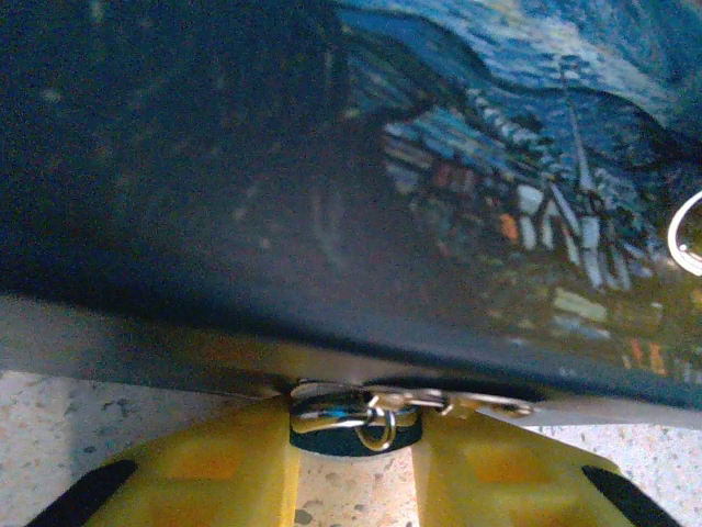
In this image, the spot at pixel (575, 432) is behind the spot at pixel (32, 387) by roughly 2.5 inches.
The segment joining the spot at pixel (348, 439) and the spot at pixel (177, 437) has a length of 1.3 inches.
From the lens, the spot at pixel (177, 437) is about 2.8 inches away.
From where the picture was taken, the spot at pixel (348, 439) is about 3.3 inches away.
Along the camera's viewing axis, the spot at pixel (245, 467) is 2.5 inches out.
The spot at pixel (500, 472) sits 2.8 inches from the camera.
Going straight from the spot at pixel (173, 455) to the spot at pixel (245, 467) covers 0.5 inches.
